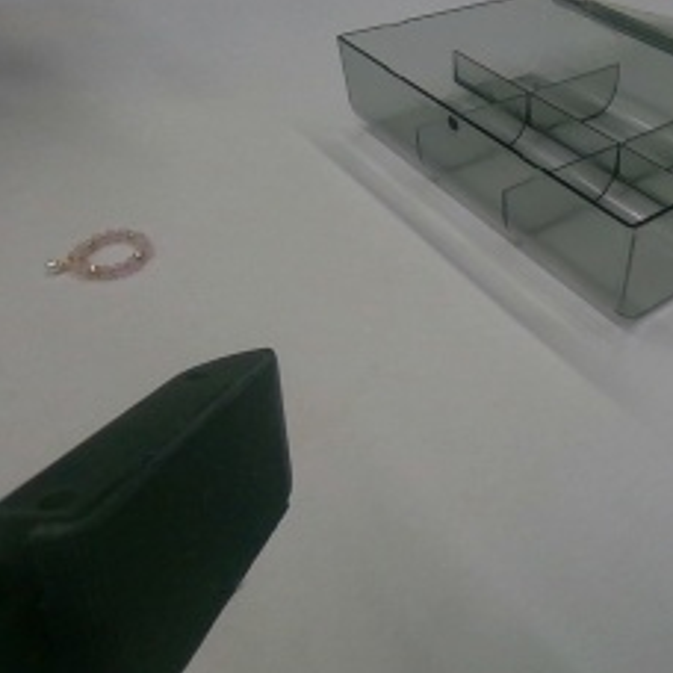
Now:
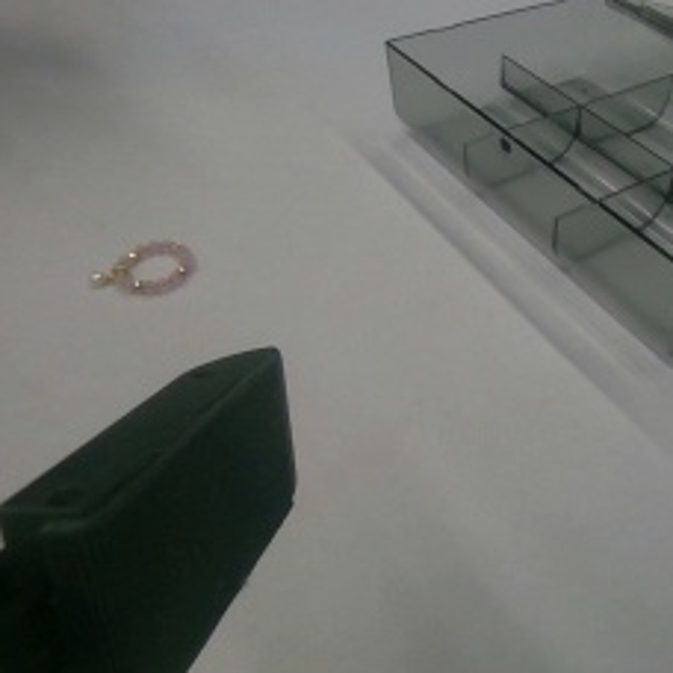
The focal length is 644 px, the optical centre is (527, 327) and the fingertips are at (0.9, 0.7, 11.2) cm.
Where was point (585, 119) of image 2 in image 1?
[536, 106]
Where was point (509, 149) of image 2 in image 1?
[457, 126]
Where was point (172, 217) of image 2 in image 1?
[128, 208]
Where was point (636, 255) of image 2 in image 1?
[585, 225]
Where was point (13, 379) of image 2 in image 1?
out of view
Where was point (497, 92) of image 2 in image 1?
[451, 88]
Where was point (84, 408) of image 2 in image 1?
[40, 385]
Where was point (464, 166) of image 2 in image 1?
[418, 152]
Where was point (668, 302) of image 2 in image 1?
[612, 262]
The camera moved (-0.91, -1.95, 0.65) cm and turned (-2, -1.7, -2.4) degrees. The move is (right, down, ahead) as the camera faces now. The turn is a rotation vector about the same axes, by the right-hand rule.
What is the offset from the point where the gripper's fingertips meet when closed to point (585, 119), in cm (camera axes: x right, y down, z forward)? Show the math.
In image 1: (536, 106)
Lens distortion: small
With the camera's turn undone = (536, 106) rotated by (2, 1.7, 2.4) degrees = (565, 81)
Disparity in y = 81 − 119 = -38 px
Pixels from centre = 81 − 327 = -246 px
Depth = (focal length × move down − pixels from centre × move ahead) / disparity = (644 × (-1.95) − (-246) × 0.65) / (-38) = (-1255.8 − (-159.9)) / (-38) = -1095.9 / (-38) = 28.8 cm
Right of the camera = (x − centre x) × depth / focal length = (585 − 527) × 28.8 / 644 = 2.6 cm
Down from the camera = (y − centre y) × depth / focal length = (119 − 327) × 28.8 / 644 = -9.3 cm
Offset = (right, down, depth) − fingertips = (2.6, -9.3, 28.8) − (0.9, 0.7, 11.2) = (1.7, -10.0, 17.6) cm
Between the fingers? no
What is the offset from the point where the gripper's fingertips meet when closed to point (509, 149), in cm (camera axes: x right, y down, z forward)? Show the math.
In image 1: (457, 126)
Lens distortion: small
With the camera's turn undone = (457, 126) rotated by (2, 1.7, 2.4) degrees = (485, 99)
Disparity in y = 99 − 149 = -50 px
Pixels from centre = 99 − 327 = -228 px
Depth = (focal length × move down − pixels from centre × move ahead) / disparity = (644 × (-1.95) − (-228) × 0.65) / (-50) = (-1255.8 − (-148.2)) / (-50) = -1107.6 / (-50) = 22.2 cm
Right of the camera = (x − centre x) × depth / focal length = (509 − 527) × 22.2 / 644 = -0.6 cm
Down from the camera = (y − centre y) × depth / focal length = (149 − 327) × 22.2 / 644 = -6.1 cm
Offset = (right, down, depth) − fingertips = (-0.6, -6.1, 22.2) − (0.9, 0.7, 11.2) = (-1.5, -6.8, 11.0) cm
Between the fingers? no
